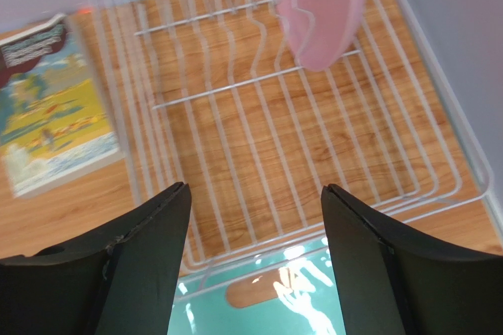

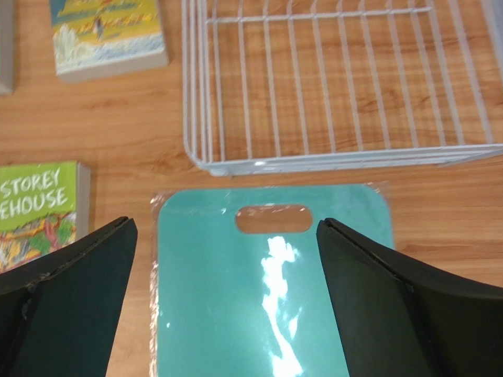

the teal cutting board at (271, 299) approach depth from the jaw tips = 51 millimeters
